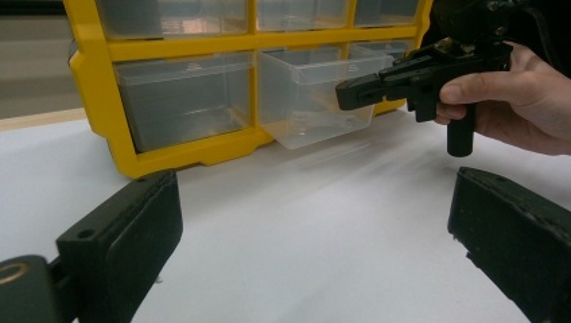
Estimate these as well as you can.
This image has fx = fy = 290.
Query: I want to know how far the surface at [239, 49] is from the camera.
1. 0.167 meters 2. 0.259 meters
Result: 2.
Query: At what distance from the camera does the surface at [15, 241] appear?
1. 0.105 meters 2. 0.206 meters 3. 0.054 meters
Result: 2.
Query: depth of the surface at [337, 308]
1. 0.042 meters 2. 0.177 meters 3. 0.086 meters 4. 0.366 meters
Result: 2.
